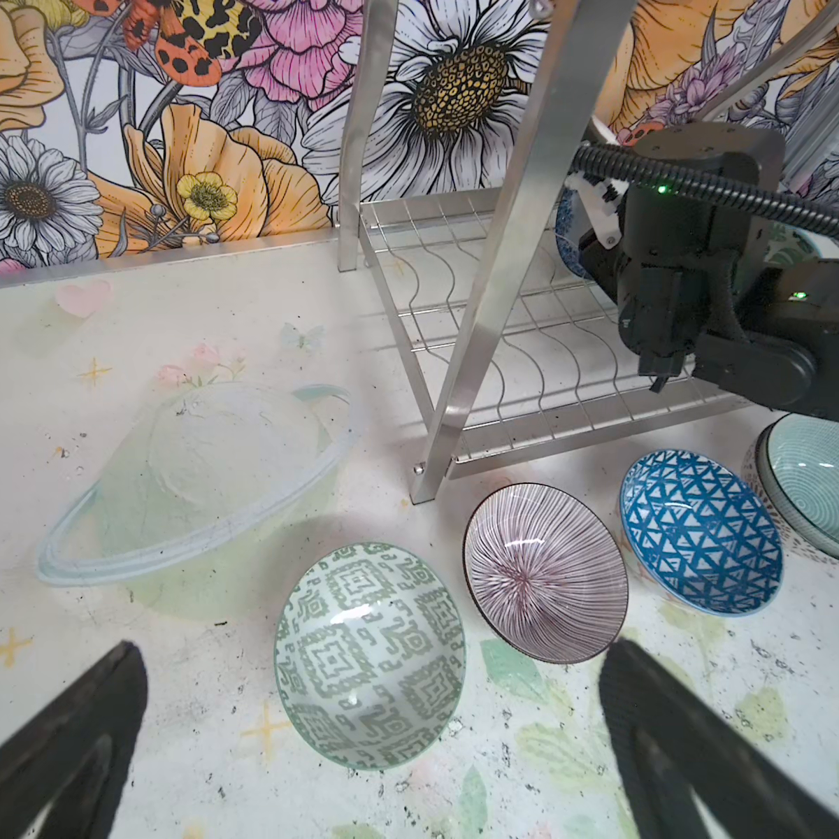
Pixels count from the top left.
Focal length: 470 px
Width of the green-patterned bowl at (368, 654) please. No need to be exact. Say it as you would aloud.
twelve centimetres
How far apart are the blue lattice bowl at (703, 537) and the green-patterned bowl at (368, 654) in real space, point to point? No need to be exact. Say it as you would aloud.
twenty-eight centimetres
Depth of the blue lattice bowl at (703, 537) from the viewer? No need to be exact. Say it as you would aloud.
thirty-eight centimetres
